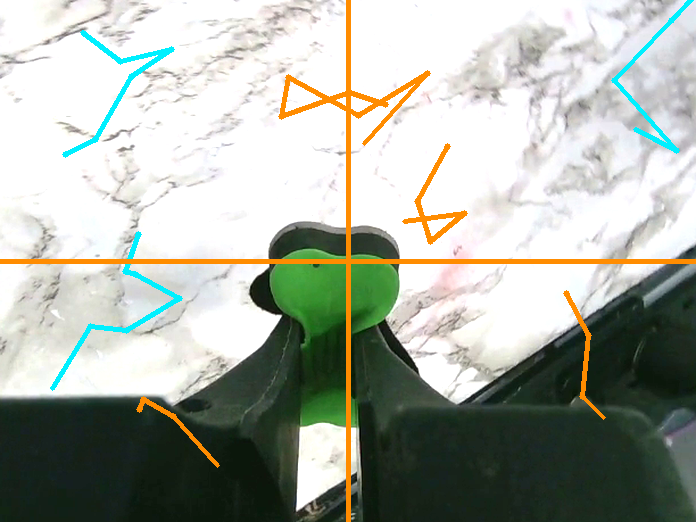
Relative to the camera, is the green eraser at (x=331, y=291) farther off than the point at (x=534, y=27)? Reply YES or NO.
NO.

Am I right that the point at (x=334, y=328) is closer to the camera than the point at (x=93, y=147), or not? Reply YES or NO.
YES.

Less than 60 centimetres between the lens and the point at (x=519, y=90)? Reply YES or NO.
YES.

